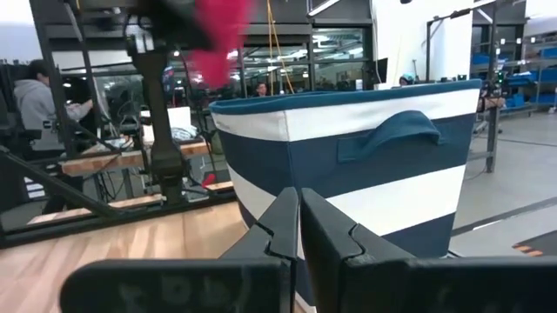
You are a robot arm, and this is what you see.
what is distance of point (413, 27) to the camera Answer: Maybe 4.92 meters.
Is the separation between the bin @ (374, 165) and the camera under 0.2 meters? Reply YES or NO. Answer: NO
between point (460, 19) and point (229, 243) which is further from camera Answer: That's point (460, 19).
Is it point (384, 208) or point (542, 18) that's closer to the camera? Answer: Closer: point (384, 208)
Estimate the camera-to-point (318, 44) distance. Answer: The camera is 5.13 meters from point (318, 44).
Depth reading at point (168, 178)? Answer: The depth is 0.69 meters.
